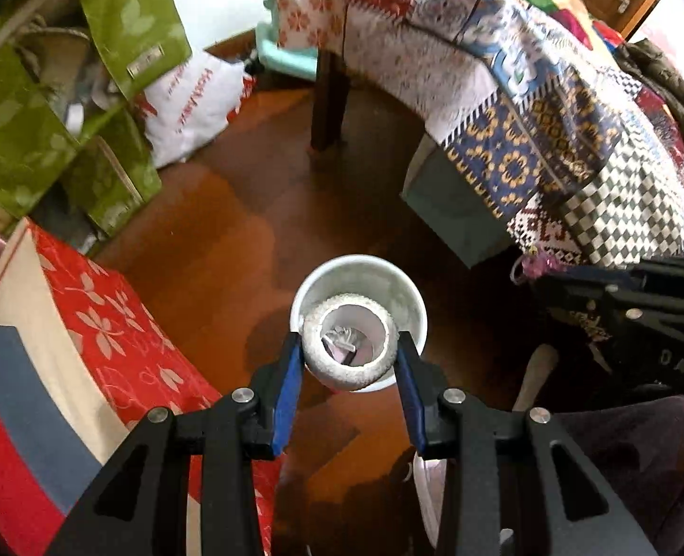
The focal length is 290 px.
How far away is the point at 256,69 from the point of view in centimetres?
69.8

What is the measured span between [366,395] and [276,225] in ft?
1.31

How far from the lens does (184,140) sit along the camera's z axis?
574 mm

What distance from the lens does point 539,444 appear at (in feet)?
0.17

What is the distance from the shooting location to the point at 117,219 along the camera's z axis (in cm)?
51.6

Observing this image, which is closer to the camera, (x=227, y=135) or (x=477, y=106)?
(x=477, y=106)

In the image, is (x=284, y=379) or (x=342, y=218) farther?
(x=342, y=218)

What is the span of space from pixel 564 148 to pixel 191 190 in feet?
2.35

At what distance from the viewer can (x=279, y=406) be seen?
0.251ft

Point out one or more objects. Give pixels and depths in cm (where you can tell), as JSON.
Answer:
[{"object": "white tape roll", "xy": [349, 349]}, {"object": "grey-green box", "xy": [449, 209], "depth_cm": 57.2}]

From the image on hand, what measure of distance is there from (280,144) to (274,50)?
288 mm

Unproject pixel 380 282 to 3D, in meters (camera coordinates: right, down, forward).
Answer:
(0.058, 0.007, 0.445)

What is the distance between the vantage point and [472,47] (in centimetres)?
21.0

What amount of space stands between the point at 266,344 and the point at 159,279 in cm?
27.6

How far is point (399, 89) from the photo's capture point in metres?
0.32

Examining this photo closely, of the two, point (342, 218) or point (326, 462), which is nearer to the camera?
point (326, 462)

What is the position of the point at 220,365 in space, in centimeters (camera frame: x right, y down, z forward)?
(-23.7, 17.2, 51.8)

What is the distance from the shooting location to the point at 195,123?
1.858 ft
